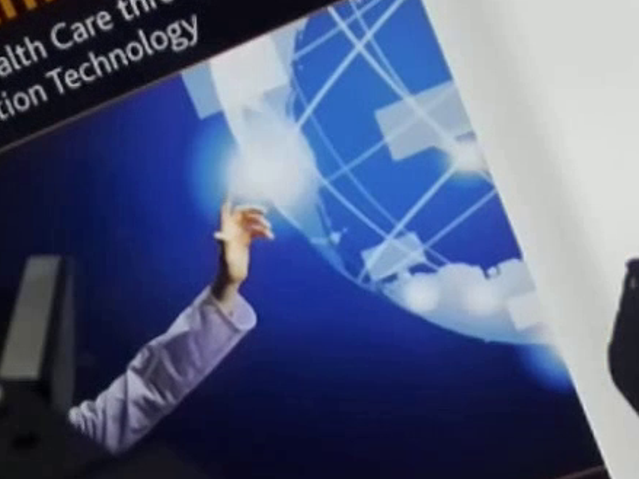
The real-world distance between the spot at pixel (102, 53) and the spot at pixel (232, 157) is approximately 0.035m.
Straight-line distance, the spot at pixel (232, 118) to the spot at pixel (249, 262): 0.031m.
The distance between the lens and the spot at pixel (232, 118) is 0.207m.
As the crow flies, the spot at pixel (125, 172) to the spot at pixel (240, 201) is 0.025m.
